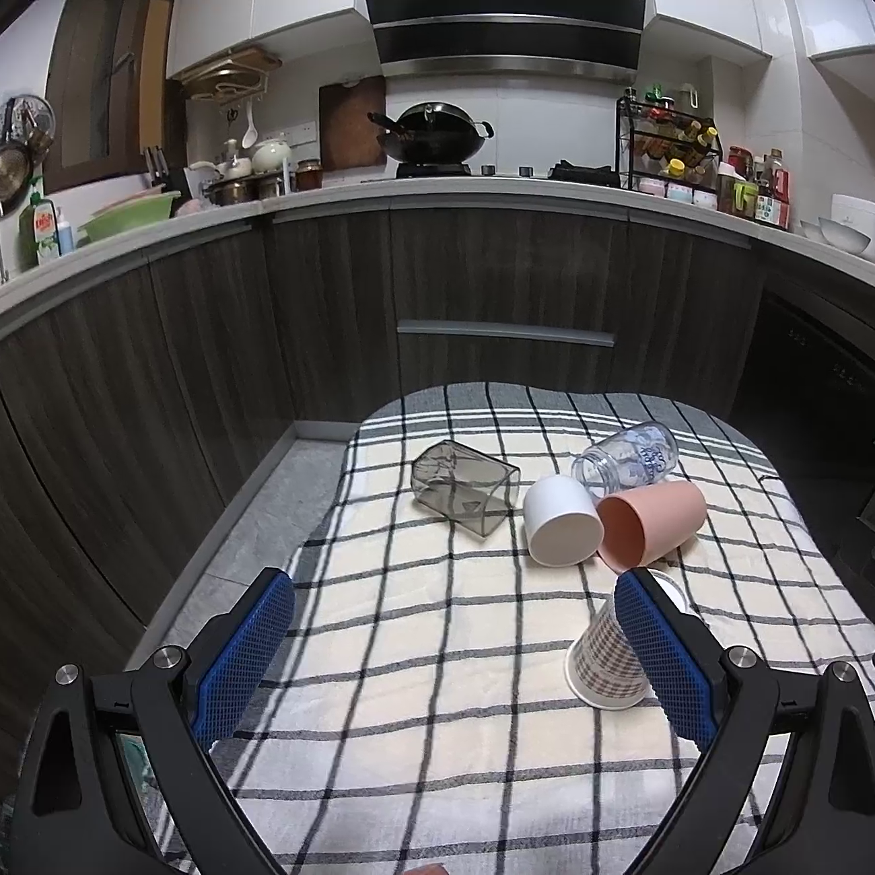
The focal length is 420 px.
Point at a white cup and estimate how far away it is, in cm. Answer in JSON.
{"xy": [561, 522], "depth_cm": 33.6}
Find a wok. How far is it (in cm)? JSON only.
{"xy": [433, 132], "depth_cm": 89.1}
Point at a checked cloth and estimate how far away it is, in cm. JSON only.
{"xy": [433, 647], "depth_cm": 30.1}
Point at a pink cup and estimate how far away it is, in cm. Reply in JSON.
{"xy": [651, 526], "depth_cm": 32.0}
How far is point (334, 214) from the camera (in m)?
0.919
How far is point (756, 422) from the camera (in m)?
0.897
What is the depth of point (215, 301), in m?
0.833
